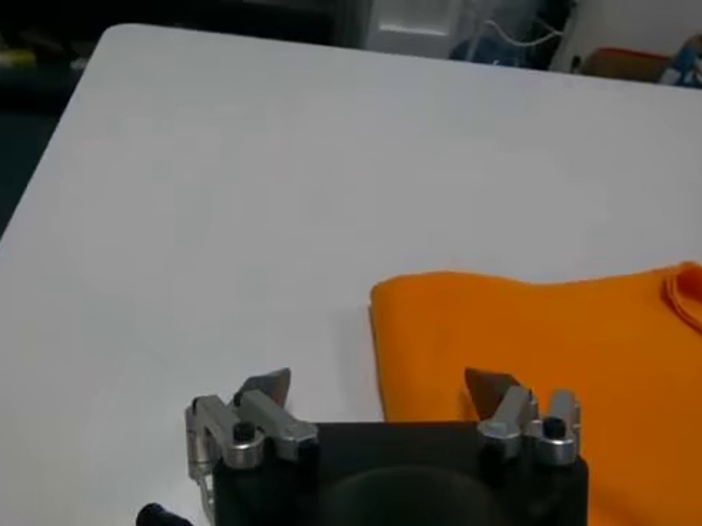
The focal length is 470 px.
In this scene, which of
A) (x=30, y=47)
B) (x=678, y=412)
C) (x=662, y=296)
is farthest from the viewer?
(x=30, y=47)

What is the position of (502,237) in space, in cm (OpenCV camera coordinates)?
(11.8, -1.9, 36.3)

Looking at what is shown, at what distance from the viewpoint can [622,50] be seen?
2.032 meters

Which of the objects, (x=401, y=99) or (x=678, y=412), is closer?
(x=678, y=412)

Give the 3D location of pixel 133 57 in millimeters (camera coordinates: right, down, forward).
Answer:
(-208, -197, 454)

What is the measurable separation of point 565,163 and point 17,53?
1813mm

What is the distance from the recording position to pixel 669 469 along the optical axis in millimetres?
251

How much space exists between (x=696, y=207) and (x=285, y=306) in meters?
0.408

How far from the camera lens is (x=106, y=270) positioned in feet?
0.936

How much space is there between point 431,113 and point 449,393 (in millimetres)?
315

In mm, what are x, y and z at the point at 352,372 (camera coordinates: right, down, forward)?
(1, 62, 265)

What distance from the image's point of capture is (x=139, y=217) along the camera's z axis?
12.53 inches

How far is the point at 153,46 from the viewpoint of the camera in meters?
0.475

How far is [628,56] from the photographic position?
6.606 feet

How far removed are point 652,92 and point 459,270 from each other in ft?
1.607

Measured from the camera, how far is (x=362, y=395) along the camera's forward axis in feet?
0.843

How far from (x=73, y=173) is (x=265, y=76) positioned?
0.214m

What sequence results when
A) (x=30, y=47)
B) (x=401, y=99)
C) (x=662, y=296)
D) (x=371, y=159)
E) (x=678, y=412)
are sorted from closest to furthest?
(x=678, y=412) → (x=662, y=296) → (x=371, y=159) → (x=401, y=99) → (x=30, y=47)

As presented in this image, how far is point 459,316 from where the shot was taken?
0.960ft

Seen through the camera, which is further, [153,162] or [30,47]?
[30,47]

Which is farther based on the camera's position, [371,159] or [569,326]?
[371,159]

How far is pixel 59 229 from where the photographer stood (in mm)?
301

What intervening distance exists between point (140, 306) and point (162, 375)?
4.8 centimetres
